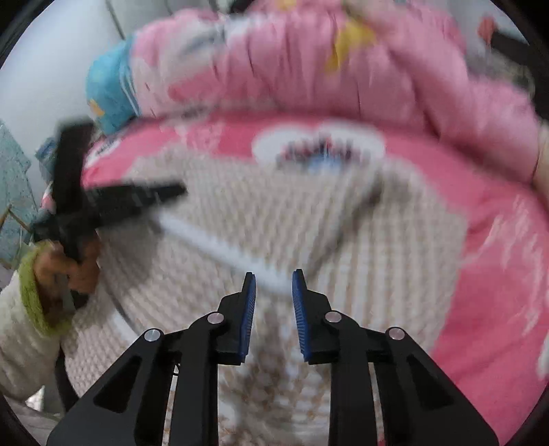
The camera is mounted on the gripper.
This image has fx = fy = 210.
**I'm trying to tell which is farther from the camera, point 382,234 or point 245,135. Reply in plain English.**
Point 245,135 sits farther back.

**Estimate how far point 245,135 lies from point 321,330 in the physical scene. Reply in plain English.**
roughly 33.7 centimetres

**From the camera's point of view, is point 270,379 more than 20 centimetres away? Return a boolean.**
false

**Which of the two, point 266,86 or point 321,330, is further from the camera? Reply in plain English.**
My answer is point 266,86.

**What's the distance from my viewpoint to point 300,163? Reply in plain English.**
It's about 26.7 centimetres away.

**Judging from the image, how far is point 266,86 from point 399,213? Reply in plain English.**
About 31.4 centimetres.

